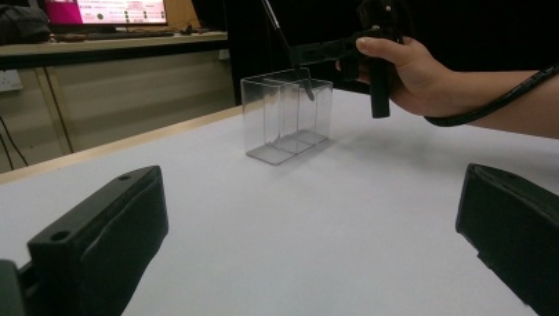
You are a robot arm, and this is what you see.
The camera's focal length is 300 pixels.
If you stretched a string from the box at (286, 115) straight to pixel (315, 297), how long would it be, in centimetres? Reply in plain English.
Taking depth into account, the box at (286, 115) and pixel (315, 297) are 21.9 centimetres apart.
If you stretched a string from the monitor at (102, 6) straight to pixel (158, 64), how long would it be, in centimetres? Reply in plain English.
Taking depth into account, the monitor at (102, 6) and pixel (158, 64) are 35.1 centimetres apart.
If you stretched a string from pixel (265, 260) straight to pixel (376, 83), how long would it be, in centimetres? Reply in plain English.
Taking depth into account, pixel (265, 260) and pixel (376, 83) are 27.7 centimetres apart.
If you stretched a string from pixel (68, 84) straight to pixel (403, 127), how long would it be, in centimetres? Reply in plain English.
Taking depth into account, pixel (68, 84) and pixel (403, 127) are 139.0 centimetres apart.
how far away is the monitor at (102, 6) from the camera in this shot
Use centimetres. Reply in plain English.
The monitor at (102, 6) is at a depth of 145.0 centimetres.
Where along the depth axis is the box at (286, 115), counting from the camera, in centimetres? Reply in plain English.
The scene depth at the box at (286, 115) is 36.6 centimetres.
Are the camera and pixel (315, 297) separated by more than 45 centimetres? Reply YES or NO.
NO
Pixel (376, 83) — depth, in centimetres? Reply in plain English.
The z-distance from the camera to pixel (376, 83) is 39.6 centimetres.
